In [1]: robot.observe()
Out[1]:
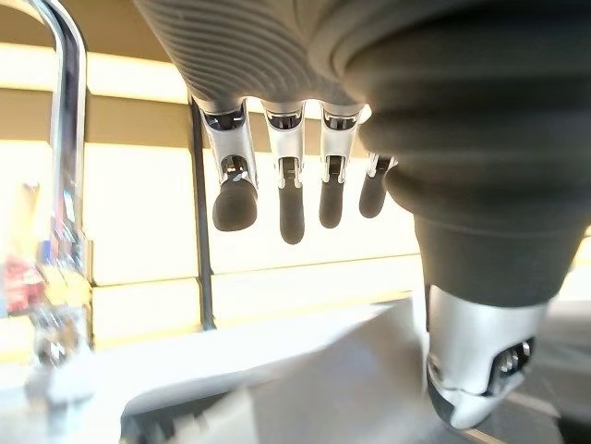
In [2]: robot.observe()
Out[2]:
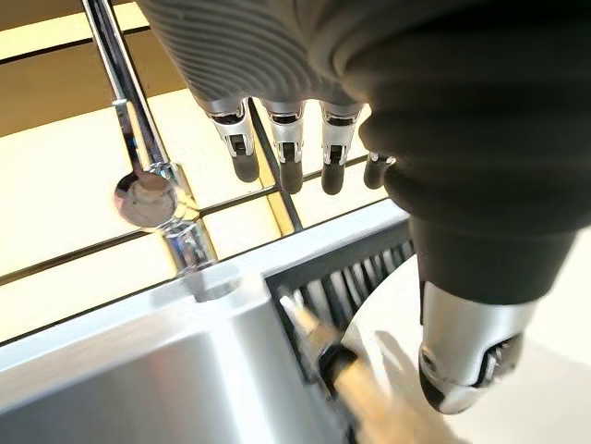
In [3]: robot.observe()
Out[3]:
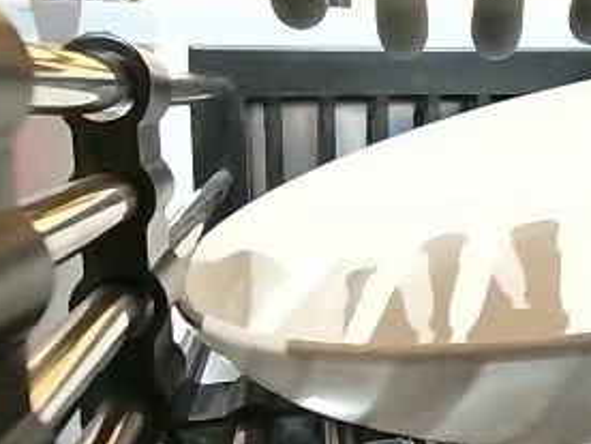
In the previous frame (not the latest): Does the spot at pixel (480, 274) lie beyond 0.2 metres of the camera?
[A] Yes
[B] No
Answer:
[B] No
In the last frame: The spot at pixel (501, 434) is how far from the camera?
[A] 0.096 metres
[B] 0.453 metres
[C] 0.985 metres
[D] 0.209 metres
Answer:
[A] 0.096 metres
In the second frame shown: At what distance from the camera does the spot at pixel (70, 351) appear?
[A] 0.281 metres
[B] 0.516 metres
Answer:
[A] 0.281 metres
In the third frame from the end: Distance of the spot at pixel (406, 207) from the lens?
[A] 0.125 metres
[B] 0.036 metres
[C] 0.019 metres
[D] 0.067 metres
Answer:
[D] 0.067 metres
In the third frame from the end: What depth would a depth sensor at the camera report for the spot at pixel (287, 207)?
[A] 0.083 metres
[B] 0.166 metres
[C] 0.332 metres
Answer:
[B] 0.166 metres
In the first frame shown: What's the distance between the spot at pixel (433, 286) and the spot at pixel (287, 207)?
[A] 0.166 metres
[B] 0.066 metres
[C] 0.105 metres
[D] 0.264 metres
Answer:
[C] 0.105 metres
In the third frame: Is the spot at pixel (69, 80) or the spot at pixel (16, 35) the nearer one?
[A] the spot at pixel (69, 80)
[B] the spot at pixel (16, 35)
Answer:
[B] the spot at pixel (16, 35)
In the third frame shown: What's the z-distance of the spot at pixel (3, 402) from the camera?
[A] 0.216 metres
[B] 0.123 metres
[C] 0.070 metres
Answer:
[C] 0.070 metres
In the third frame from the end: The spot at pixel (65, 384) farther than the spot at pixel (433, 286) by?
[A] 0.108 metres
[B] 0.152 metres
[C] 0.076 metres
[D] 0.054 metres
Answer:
[B] 0.152 metres
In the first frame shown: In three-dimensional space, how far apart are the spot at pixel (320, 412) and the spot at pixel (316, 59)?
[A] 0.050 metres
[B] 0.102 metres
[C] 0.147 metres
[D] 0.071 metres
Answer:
[C] 0.147 metres
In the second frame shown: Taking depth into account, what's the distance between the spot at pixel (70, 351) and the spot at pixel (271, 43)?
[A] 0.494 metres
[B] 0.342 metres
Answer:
[B] 0.342 metres
